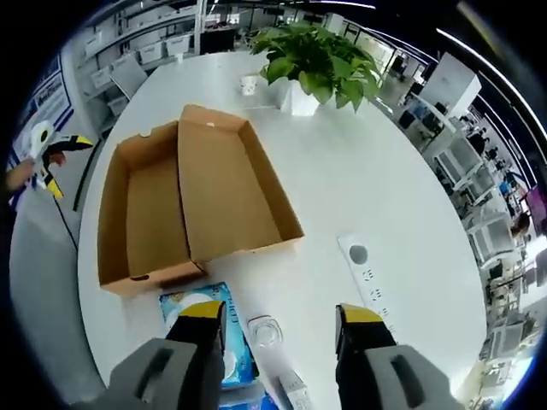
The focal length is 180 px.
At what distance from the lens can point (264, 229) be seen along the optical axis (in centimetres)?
29.3

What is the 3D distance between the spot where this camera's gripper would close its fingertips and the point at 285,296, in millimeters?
150

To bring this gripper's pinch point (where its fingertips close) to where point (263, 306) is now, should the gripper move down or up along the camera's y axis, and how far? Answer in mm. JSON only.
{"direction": "down", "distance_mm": 74}

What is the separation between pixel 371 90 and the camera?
0.322m

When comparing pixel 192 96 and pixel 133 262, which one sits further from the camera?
pixel 192 96

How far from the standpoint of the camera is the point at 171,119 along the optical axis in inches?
16.04

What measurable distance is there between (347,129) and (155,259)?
0.622 m

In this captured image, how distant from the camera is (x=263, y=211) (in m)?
0.310

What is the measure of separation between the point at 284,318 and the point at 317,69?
0.522 metres

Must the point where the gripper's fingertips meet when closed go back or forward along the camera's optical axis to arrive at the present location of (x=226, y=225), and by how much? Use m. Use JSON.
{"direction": "forward", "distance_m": 0.111}

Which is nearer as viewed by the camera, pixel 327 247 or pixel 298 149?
pixel 327 247

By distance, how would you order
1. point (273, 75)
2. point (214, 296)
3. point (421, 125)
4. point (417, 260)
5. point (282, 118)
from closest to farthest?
1. point (214, 296)
2. point (273, 75)
3. point (417, 260)
4. point (282, 118)
5. point (421, 125)

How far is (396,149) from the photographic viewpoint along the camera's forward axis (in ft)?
1.756

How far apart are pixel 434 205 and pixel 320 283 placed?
20.06 inches

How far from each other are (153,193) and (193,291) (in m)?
0.231

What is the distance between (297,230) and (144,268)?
269mm

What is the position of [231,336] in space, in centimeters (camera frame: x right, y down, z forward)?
(-6.1, 14.0, 18.0)

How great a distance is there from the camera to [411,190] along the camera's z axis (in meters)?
0.446

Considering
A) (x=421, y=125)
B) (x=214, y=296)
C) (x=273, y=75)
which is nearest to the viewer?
(x=214, y=296)

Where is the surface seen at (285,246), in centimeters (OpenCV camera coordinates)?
(0.6, 4.3, 30.1)

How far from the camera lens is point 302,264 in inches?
11.52

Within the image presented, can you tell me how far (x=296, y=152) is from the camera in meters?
0.409

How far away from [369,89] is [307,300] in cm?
49.0

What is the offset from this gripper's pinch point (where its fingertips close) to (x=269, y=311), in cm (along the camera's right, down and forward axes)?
(-2.9, 8.2, 12.2)

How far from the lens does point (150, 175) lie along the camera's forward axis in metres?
0.311

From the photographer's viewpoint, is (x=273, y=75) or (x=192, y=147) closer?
(x=192, y=147)

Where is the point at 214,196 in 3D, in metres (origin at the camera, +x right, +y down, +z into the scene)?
(-0.098, -0.036, 0.249)
